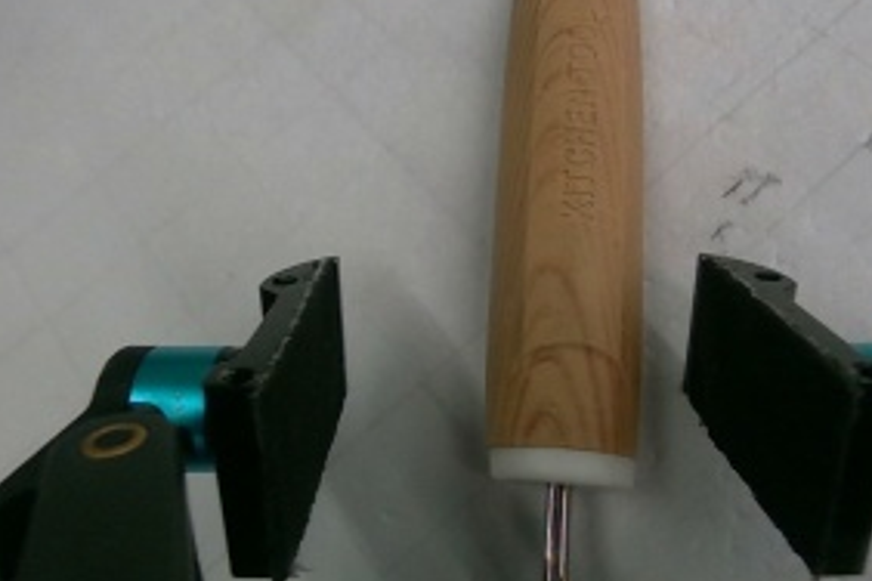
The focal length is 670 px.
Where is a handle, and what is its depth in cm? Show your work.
Pixel: (567, 202)
Edges: (496, 199), (641, 199)
Apparent size = 641 − 496 = 145 px
Physical size ≈ 2.2 cm
Depth = focal length × physical size / apparent size = 670 × 2.2 / 145 = 10.2 cm
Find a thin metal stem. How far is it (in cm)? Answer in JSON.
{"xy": [551, 542], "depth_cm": 9.7}
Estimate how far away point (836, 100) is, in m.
0.116
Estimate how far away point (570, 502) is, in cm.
10.1
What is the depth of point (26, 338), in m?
0.130
